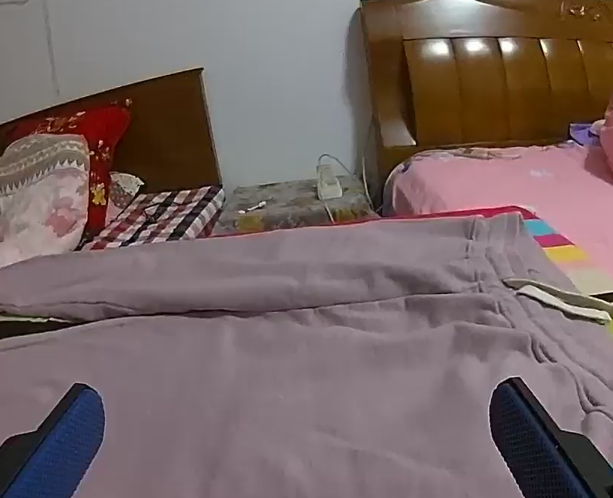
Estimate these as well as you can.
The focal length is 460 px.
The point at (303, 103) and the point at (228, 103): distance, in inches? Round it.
11 inches
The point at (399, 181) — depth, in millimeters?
1366 millimeters
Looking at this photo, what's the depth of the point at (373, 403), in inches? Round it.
12 inches
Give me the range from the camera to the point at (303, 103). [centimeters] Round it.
168 centimeters
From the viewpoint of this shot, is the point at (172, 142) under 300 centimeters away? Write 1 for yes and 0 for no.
1
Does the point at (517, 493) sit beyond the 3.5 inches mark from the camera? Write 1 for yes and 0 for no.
1
